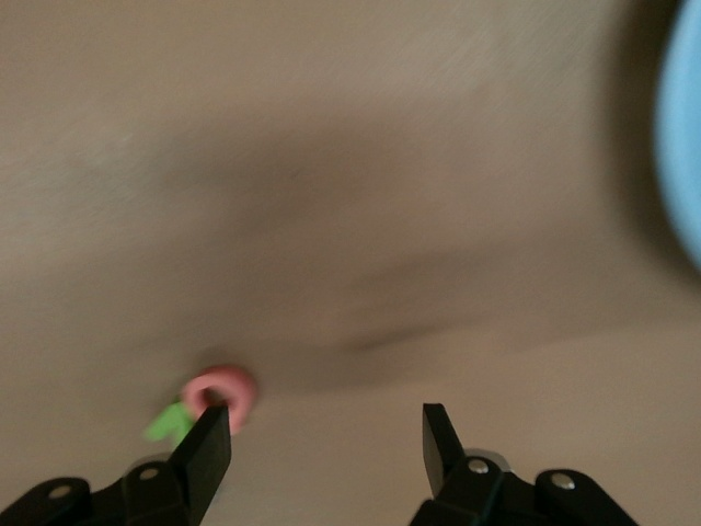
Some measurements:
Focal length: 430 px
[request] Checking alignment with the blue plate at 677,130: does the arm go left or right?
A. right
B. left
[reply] A
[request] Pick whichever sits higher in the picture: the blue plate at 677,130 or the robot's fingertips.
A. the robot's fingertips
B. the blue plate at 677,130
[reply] B
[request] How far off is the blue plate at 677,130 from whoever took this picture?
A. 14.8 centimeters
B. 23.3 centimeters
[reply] A
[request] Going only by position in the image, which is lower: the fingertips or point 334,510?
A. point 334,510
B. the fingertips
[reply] A
